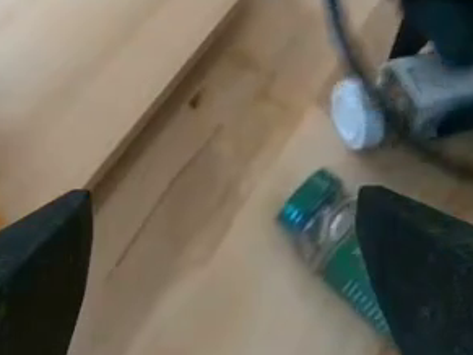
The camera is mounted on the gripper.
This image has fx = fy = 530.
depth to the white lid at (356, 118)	31.5 cm
